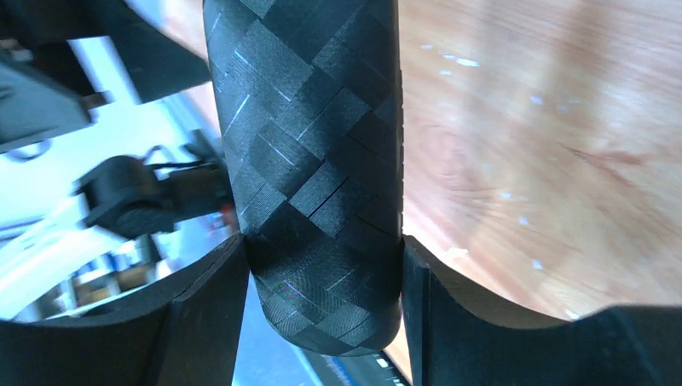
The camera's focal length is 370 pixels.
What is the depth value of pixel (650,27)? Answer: Approx. 12 cm.
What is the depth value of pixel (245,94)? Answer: Approx. 11 cm.
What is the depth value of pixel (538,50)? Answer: Approx. 15 cm.
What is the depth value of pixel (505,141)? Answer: Approx. 17 cm.
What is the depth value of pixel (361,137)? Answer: Approx. 11 cm.
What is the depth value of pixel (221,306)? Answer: Approx. 10 cm.
